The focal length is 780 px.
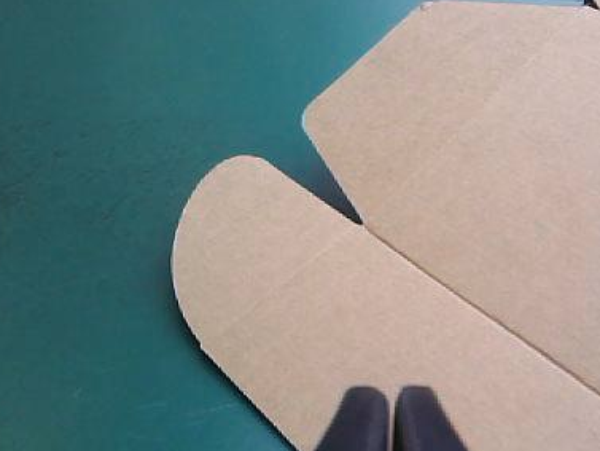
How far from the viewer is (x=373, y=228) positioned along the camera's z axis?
39.0cm

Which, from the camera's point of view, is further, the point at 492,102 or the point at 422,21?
the point at 422,21

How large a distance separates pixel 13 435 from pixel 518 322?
21.5cm

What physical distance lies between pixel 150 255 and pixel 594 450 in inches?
9.65

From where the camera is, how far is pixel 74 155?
510 millimetres

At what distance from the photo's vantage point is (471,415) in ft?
1.023

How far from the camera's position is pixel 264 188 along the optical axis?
0.423 m

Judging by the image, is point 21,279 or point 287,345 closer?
point 287,345

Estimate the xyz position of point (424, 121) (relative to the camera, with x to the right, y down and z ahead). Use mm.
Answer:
(67, -56, 420)

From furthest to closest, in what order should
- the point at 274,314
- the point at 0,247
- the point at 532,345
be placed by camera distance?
the point at 0,247 > the point at 274,314 > the point at 532,345

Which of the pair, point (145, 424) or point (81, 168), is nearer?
point (145, 424)

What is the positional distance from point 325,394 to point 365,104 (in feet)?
0.596

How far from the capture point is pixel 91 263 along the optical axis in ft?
1.393

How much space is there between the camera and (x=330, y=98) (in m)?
0.461

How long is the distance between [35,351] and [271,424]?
0.119 m

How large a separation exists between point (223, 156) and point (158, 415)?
0.206 meters

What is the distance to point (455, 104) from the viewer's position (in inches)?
16.51

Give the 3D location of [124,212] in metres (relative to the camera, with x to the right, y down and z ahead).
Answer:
(-0.099, -0.007, 0.460)

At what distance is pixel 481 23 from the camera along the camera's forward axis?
45.0cm

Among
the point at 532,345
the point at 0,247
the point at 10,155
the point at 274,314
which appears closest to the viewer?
the point at 532,345

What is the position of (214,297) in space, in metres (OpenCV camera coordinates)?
(-0.041, 0.035, 0.387)

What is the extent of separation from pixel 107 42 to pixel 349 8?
0.671 feet

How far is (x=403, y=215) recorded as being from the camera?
1.274 feet
